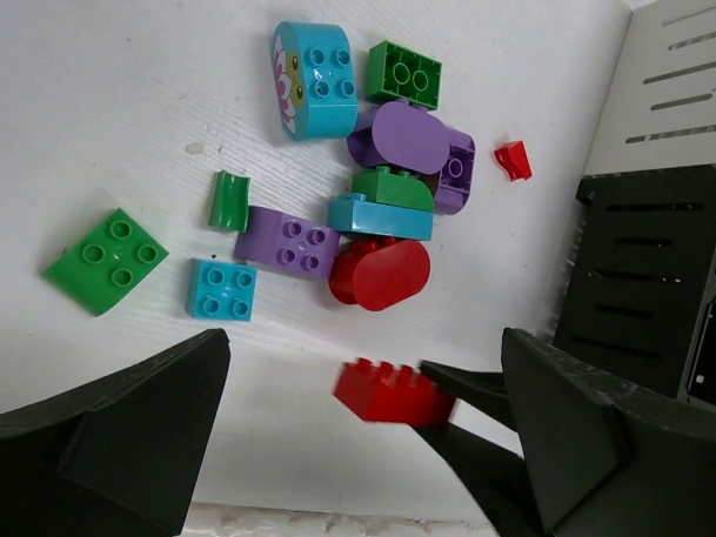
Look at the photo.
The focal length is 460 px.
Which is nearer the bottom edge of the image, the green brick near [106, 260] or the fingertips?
The fingertips are closer to the bottom edge than the green brick near [106, 260].

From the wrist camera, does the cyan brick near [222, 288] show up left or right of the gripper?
left

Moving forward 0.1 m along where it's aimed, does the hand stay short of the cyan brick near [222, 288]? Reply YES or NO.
NO

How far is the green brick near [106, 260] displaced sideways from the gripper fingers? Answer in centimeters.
For the green brick near [106, 260]: 12.3 cm to the left.

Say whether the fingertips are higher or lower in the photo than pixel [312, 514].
In the photo, the fingertips appear higher than pixel [312, 514].

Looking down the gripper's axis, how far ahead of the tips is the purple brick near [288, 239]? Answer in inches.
Roughly 4.3 in ahead of the tips.

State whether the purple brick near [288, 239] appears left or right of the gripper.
I'm going with left.

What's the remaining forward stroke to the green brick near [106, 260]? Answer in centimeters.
I'd say 6.5 cm.

